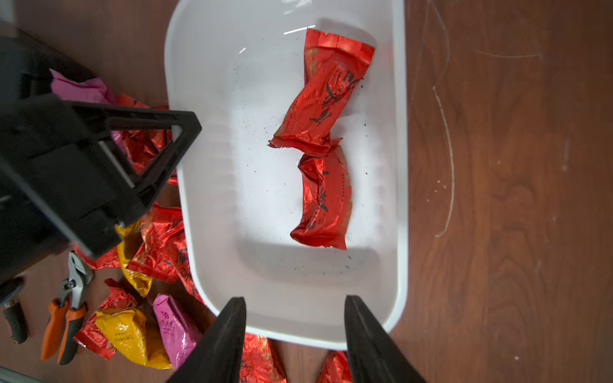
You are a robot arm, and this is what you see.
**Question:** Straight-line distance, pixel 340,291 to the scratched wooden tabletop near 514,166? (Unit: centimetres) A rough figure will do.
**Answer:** about 17cm

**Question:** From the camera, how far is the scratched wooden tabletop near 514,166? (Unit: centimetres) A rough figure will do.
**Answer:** about 16cm

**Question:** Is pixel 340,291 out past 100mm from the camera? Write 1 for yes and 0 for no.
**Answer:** 1

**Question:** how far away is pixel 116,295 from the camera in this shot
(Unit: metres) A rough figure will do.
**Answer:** about 0.29m

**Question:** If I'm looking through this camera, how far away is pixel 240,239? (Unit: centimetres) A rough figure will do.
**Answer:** about 23cm

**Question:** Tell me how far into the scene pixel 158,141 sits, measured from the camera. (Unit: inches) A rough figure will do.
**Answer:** about 9in

